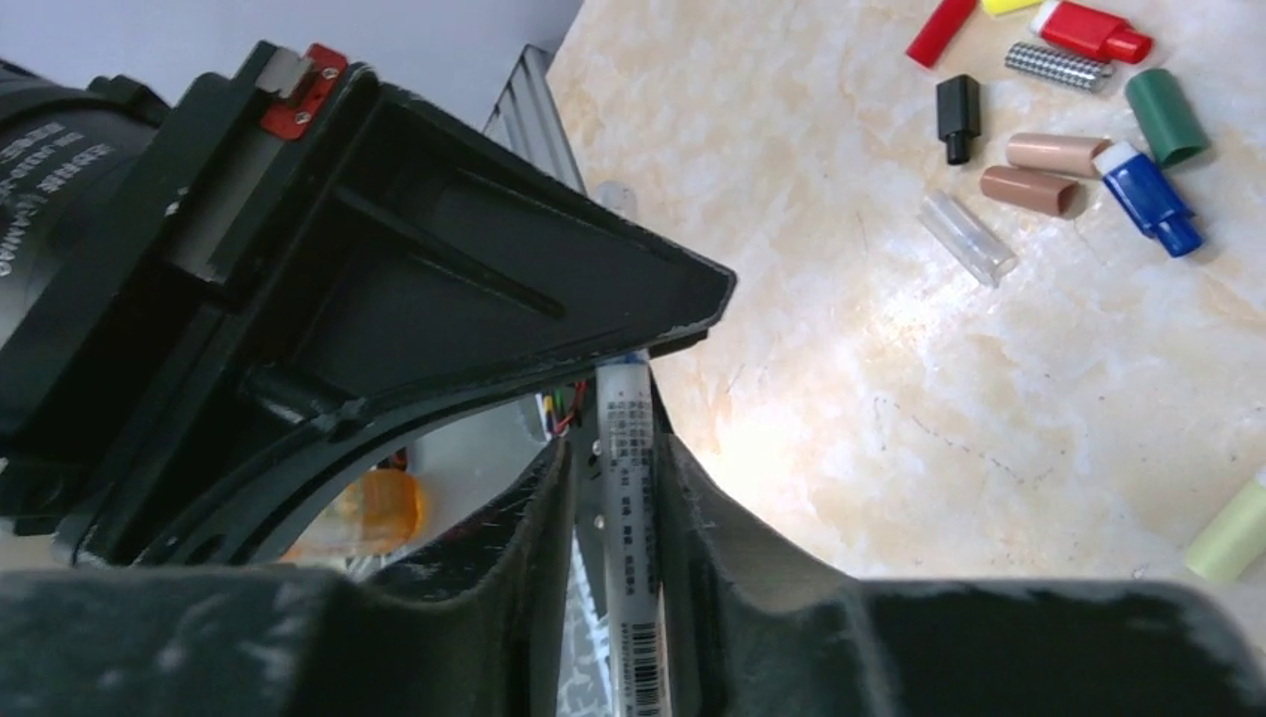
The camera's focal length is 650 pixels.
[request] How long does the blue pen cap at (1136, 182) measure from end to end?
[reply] 42 mm
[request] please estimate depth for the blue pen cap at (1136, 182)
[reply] 202 mm
